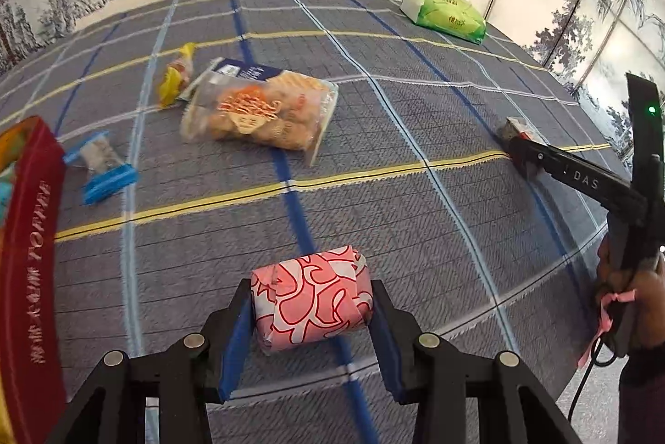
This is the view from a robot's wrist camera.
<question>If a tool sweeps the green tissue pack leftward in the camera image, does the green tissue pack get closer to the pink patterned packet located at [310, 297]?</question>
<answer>Yes</answer>
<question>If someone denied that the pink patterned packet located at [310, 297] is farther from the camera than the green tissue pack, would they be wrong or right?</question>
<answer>Right</answer>
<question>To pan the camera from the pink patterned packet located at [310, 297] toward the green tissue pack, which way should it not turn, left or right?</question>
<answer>Left</answer>
